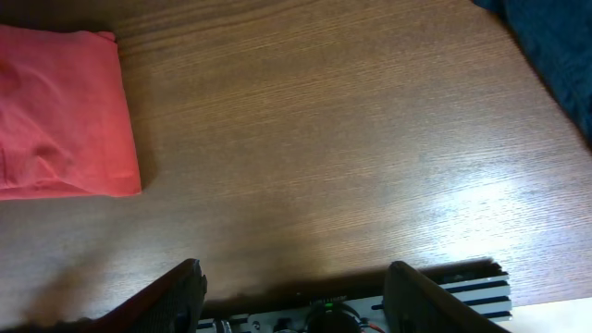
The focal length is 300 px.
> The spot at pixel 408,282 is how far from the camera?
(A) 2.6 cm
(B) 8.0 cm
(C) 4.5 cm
(B) 8.0 cm
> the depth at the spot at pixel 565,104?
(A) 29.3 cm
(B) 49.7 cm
(A) 29.3 cm
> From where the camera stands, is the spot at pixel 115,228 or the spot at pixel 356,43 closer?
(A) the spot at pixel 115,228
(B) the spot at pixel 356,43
(B) the spot at pixel 356,43
